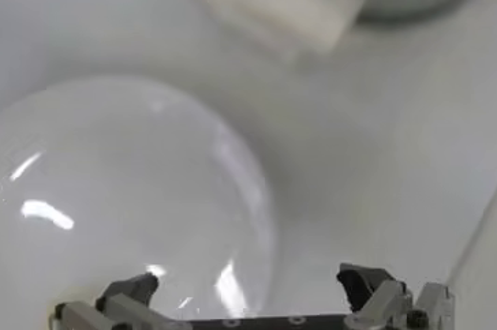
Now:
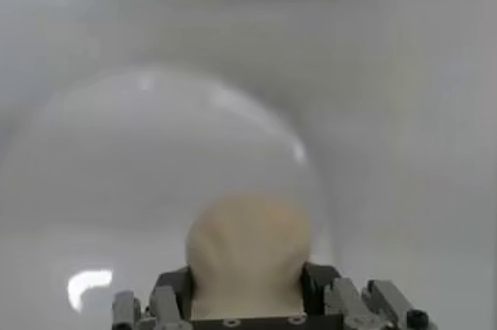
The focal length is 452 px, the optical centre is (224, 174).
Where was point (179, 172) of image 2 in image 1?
[163, 176]
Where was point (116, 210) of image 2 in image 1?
[95, 185]
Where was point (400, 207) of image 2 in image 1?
[340, 286]
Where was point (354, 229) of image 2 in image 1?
[292, 287]
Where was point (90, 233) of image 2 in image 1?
[65, 195]
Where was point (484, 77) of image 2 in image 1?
[465, 205]
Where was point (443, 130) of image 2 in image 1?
[407, 235]
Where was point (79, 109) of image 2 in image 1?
[101, 87]
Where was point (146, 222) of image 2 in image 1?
[117, 207]
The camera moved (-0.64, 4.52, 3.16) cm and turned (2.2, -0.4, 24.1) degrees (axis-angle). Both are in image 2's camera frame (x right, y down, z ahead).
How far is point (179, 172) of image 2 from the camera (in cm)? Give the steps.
Same point in image 1: (163, 176)
Lens distortion: small
Without the rotation = (163, 176) rotated by (-2.2, 0.4, -24.1) degrees = (176, 217)
Parallax in y = 217 - 172 = 45 px
Pixels from centre = 217 - 174 = 43 px
Depth = (focal length * move down - pixels from centre * move ahead) / parallax = (452 * 4.52 - 43 * 3.16) / 45 = (2043.04 - 135.88) / 45 = 1907.16 / 45 = 42.4 cm
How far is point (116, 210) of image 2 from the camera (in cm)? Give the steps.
Same point in image 1: (95, 185)
Lens distortion: small
Without the rotation = (95, 185) rotated by (-2.2, 0.4, -24.1) degrees = (117, 253)
Parallax in y = 253 - 210 = 43 px
Pixels from centre = 253 - 174 = 79 px
Depth = (focal length * move down - pixels from centre * move ahead) / parallax = (452 * 4.52 - 79 * 3.16) / 43 = (2043.04 - 249.64) / 43 = 1793.4 / 43 = 41.7 cm
